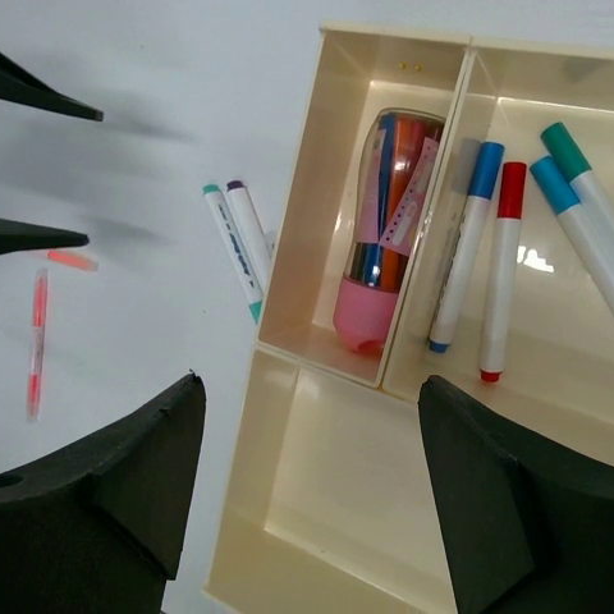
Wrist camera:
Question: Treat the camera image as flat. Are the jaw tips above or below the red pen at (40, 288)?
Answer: below

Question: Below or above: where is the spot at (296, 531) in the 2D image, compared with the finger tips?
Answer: below

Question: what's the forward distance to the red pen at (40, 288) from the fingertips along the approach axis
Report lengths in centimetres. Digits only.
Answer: 24.5

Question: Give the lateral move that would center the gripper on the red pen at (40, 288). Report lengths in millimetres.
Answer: 257 left

